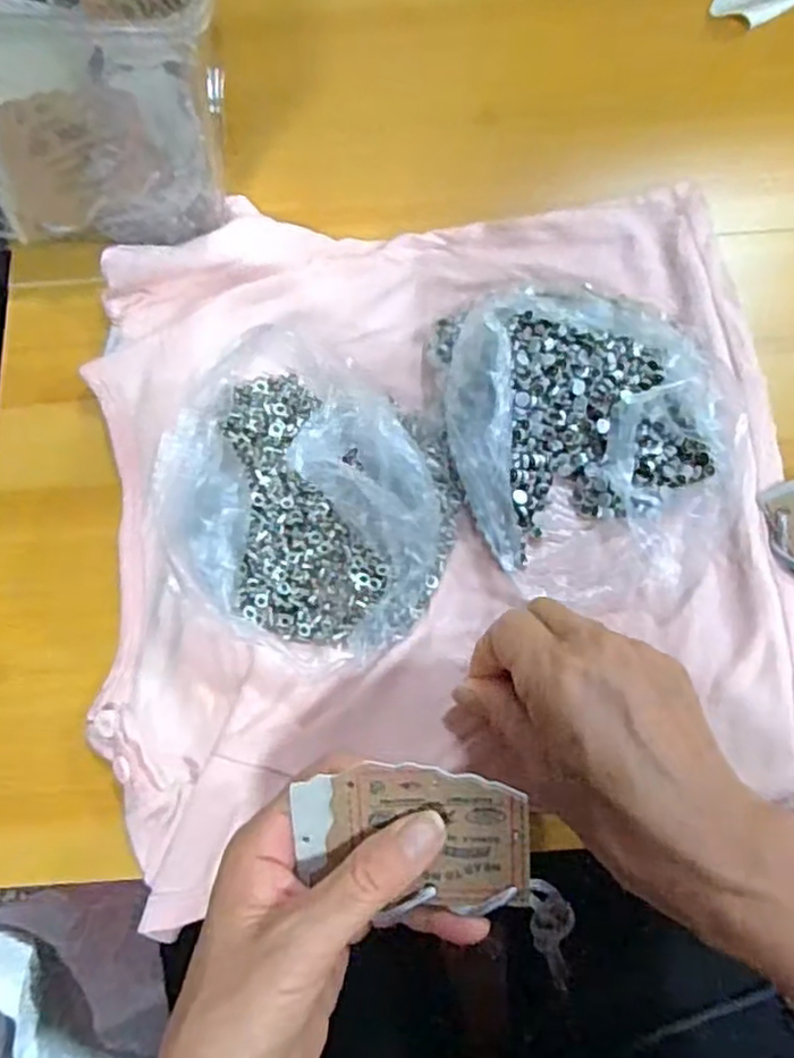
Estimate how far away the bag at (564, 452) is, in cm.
33.7
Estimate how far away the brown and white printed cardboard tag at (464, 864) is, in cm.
26.3
